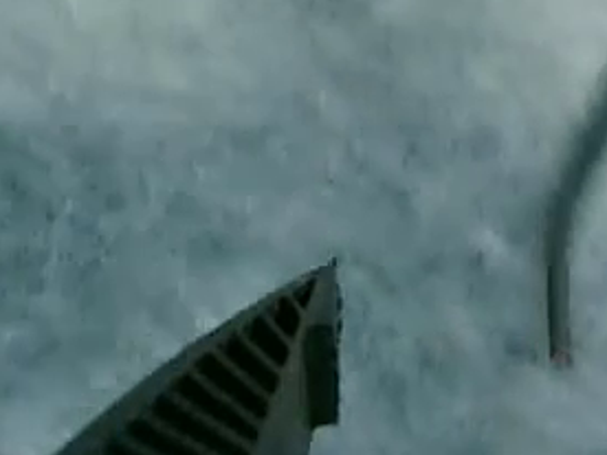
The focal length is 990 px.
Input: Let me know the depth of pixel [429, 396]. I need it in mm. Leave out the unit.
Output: 218
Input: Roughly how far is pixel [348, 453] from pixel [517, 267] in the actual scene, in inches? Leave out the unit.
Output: 2.2
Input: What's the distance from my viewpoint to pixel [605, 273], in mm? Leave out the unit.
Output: 220
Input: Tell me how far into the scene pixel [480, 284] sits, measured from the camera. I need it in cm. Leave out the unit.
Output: 22.8
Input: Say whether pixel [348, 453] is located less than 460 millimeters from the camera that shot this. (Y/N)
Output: Y
